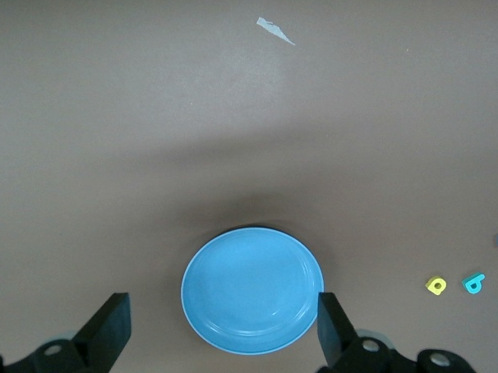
[request] which way to nudge the arm for the blue plate located at column 252, row 288, left or right
[A] left
[B] right
[reply] B
[request] if the hand moves 100 millimetres straight ahead, does it still fall short of the blue plate located at column 252, row 288
[A] No
[B] Yes
[reply] B
